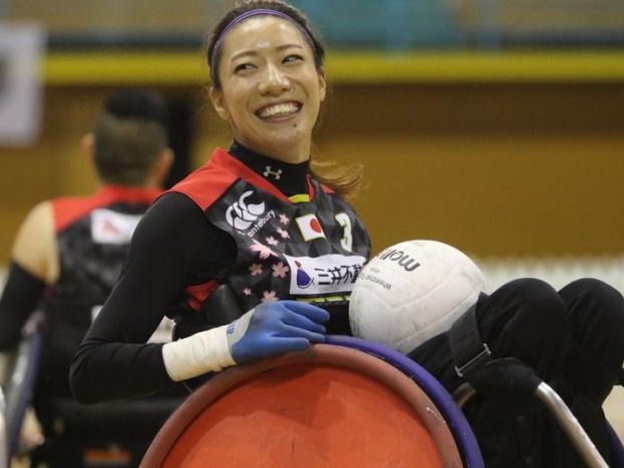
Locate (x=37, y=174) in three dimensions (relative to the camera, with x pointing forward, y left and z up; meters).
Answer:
(23.57, 2.74, 0.59)

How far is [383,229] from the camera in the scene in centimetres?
2339

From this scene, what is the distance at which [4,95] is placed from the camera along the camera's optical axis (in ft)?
70.2

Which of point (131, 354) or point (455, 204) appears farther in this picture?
point (455, 204)

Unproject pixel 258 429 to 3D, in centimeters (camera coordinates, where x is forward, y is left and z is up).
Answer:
(417, 10, -34)

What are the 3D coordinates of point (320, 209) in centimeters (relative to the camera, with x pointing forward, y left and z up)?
(532, -2, 5)

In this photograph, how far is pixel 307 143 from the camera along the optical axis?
5305 mm

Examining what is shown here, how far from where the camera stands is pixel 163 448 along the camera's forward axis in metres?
4.22

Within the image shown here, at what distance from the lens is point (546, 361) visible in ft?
14.0

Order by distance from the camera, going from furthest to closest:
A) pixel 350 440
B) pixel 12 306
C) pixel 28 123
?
1. pixel 28 123
2. pixel 12 306
3. pixel 350 440

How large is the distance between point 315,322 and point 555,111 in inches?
769

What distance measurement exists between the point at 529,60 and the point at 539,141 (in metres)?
1.32

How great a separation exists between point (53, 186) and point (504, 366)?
1968cm

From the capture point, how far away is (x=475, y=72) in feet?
73.6

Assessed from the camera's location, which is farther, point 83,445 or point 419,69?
point 419,69

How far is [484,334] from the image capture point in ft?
14.1

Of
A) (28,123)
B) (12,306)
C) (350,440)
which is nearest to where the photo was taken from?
(350,440)

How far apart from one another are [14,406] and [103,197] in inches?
41.3

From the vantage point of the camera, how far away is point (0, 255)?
77.5 feet

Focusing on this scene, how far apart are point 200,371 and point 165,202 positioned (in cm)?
50

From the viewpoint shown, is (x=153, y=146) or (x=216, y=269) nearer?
(x=216, y=269)

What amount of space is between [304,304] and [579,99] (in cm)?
1960

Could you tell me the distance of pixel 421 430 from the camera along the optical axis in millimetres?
4074
